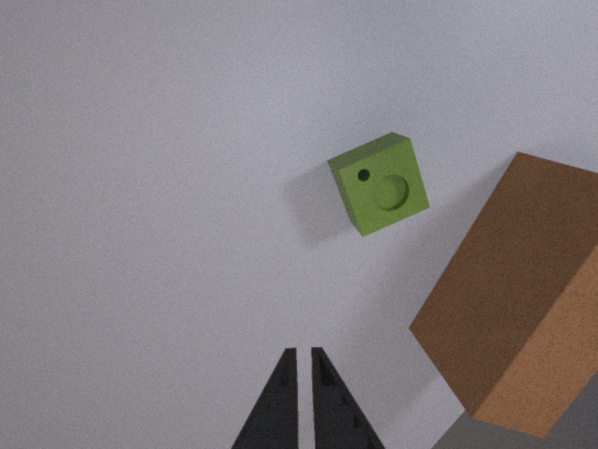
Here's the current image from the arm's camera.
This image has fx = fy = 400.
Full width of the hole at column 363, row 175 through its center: 1.0cm
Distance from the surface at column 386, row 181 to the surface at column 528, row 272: 13.0cm
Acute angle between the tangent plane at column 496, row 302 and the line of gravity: 0°
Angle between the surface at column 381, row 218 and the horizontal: 0°
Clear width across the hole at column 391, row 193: 3.0cm
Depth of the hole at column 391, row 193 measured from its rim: 0.8cm
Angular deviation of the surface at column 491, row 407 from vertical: 90°
